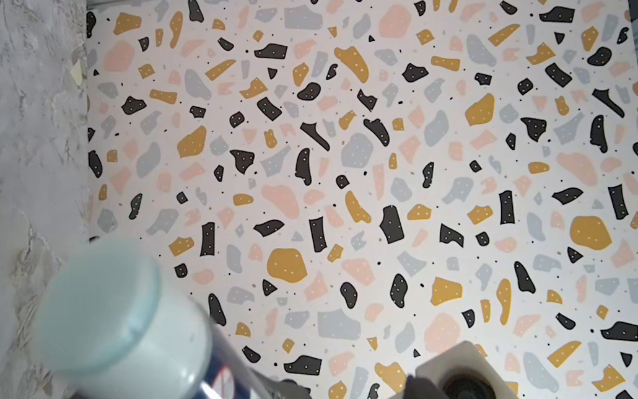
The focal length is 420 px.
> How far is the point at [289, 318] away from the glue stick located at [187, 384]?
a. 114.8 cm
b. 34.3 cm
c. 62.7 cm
c. 62.7 cm
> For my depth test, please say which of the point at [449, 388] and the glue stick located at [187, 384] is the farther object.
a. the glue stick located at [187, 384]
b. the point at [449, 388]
b. the point at [449, 388]
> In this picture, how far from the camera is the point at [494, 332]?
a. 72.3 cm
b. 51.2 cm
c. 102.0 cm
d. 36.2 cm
a. 72.3 cm
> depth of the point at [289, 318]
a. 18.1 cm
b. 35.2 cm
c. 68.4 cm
c. 68.4 cm
